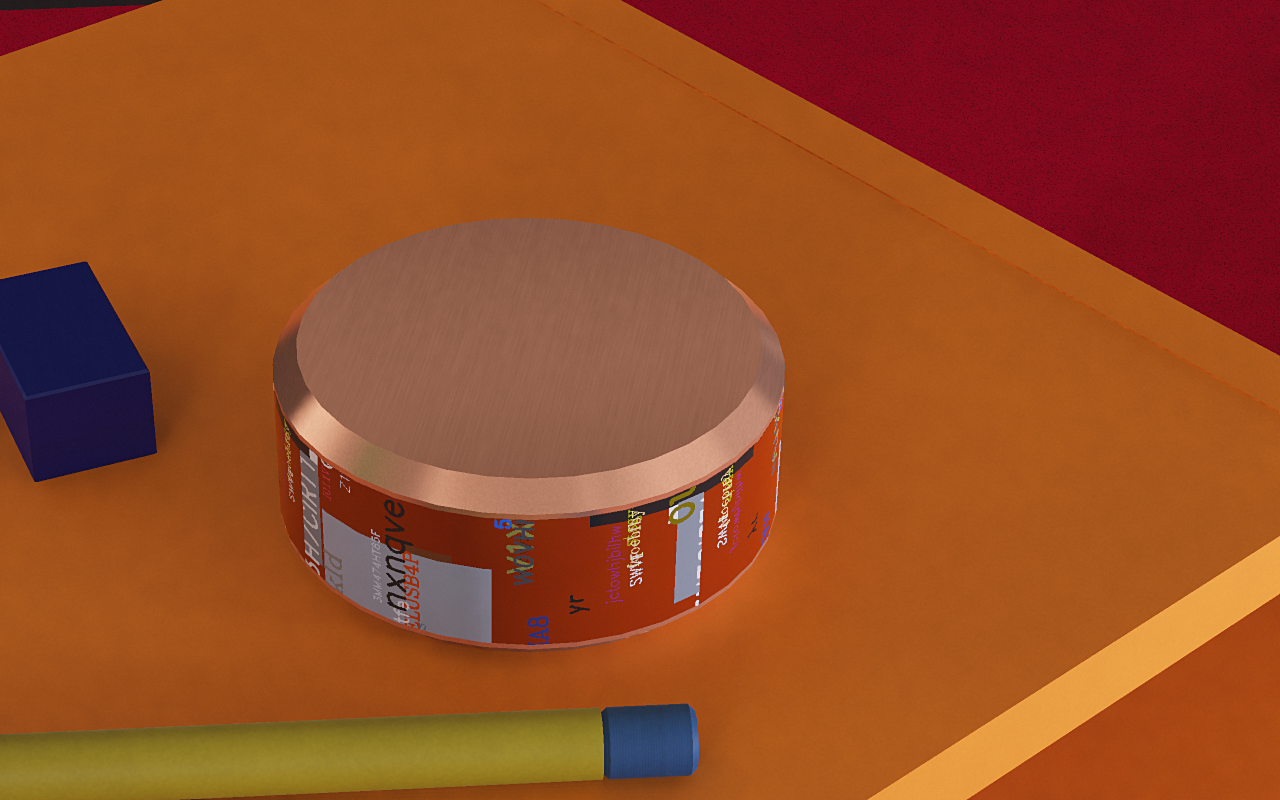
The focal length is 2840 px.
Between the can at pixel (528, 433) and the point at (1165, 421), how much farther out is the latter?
6.8 centimeters
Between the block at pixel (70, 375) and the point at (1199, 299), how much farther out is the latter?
206.5 centimeters
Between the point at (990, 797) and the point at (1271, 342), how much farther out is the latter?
187.0 centimeters
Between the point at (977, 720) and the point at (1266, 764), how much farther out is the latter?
10.9 centimeters
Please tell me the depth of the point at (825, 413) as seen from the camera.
51.5 centimeters
